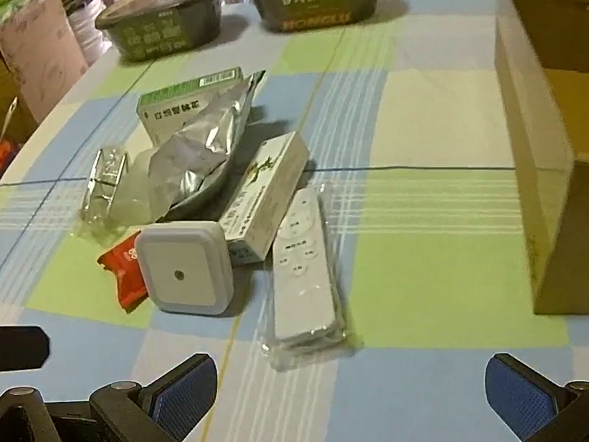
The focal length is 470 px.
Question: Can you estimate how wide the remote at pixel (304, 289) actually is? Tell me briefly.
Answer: Maybe 0.039 m.

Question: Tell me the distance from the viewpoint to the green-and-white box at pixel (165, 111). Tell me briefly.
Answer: About 0.445 m.

